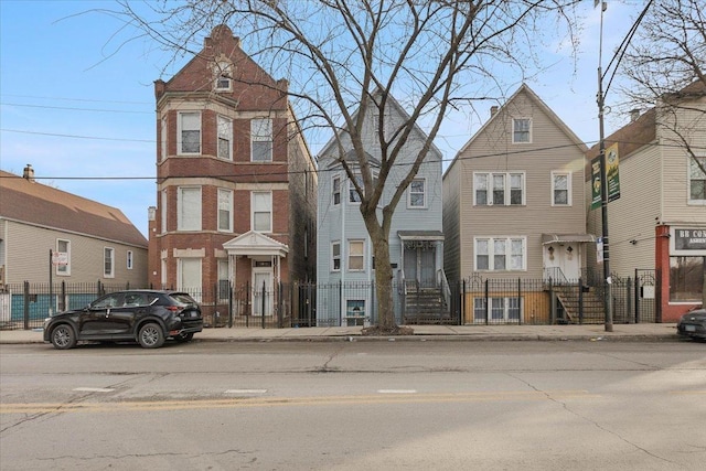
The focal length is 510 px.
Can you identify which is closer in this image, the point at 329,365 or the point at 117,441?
the point at 117,441

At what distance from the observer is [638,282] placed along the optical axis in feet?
64.0

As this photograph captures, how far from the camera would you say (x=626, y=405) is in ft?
21.3

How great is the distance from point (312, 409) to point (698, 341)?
12.9 meters

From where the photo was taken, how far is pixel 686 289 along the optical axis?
63.7 feet

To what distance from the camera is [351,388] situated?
25.0 feet

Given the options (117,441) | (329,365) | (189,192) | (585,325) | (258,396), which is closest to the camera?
(117,441)

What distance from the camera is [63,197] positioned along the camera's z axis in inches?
1190

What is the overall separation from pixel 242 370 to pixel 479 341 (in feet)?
24.7

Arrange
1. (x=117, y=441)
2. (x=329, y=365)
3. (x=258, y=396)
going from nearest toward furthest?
(x=117, y=441) < (x=258, y=396) < (x=329, y=365)

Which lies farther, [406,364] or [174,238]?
[174,238]

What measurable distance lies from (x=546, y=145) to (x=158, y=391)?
20001 millimetres

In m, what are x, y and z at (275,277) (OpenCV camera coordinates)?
(-3.30, 1.78, 21.81)

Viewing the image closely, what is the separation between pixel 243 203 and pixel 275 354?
1146 cm

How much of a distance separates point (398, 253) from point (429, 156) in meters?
4.58

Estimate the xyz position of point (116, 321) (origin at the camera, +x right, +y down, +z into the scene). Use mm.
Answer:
(-6222, 2263, 13516)

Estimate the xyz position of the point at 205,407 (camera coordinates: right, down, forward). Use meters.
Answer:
(-1.89, 2.20, 6.58)

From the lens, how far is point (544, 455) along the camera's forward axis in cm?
474

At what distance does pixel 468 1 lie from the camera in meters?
12.4

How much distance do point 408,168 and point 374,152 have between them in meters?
1.73

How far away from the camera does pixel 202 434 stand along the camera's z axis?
545cm

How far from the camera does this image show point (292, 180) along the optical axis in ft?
78.1
